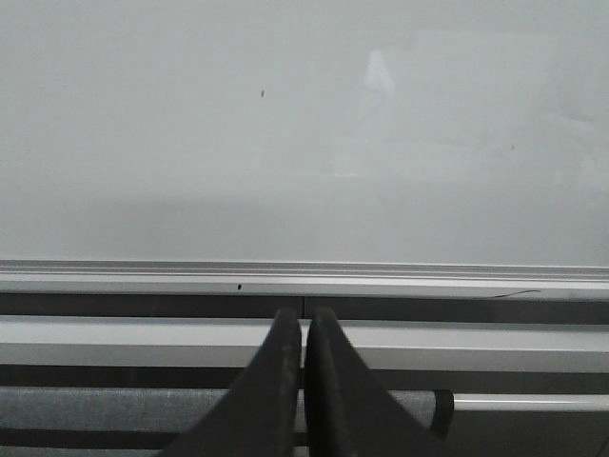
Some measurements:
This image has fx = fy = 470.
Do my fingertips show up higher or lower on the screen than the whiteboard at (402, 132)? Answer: lower
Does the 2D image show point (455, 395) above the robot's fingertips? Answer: no
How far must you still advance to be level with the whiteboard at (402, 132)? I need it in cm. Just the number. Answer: 9.7
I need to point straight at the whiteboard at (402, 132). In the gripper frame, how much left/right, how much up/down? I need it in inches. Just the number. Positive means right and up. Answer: (1.7, 1.3)
